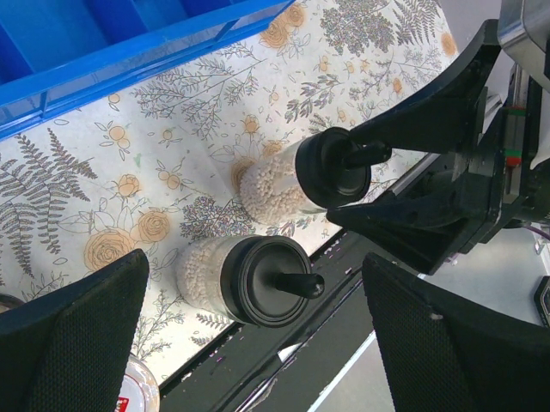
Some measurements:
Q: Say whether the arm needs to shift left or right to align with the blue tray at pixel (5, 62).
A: Left.
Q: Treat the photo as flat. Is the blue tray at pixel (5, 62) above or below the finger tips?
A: Above.
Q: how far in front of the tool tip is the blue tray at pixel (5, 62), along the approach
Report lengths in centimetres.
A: 15.4 cm.
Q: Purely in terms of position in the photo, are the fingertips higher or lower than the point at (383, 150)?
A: Lower.
